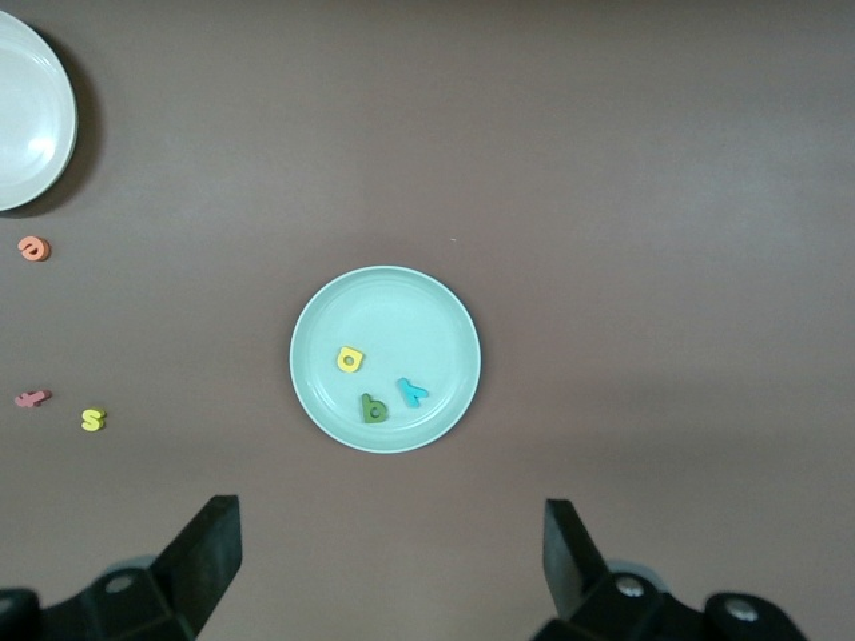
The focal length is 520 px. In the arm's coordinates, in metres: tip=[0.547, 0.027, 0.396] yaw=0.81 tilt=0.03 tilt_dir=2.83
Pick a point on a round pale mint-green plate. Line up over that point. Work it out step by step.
Round pale mint-green plate: pixel (396, 314)
Going straight down, the gripper lands at: (422, 346)
Offset right in the picture ≈ -0.027 m
Offset up in the picture ≈ 0.035 m
Picture right, in the arm's axes = (cos(yaw), sin(yaw)) = (cos(0.81), sin(0.81)) = (0.689, 0.724)
Picture up, in the arm's axes = (-sin(yaw), cos(yaw)) = (-0.724, 0.689)
Move = offset right × picture right + offset up × picture up = -0.027 × (0.689, 0.724) + 0.035 × (-0.724, 0.689) = (-0.044, 0.005) m
Target = tip + move = (0.547, 0.027) + (-0.044, 0.005) = (0.503, 0.032) m
Length of the move = √((-0.044)² + 0.005²) = 0.044 m
Lined up before the move (within 0.02 m)? 0.044 ≥ 0.02, so no
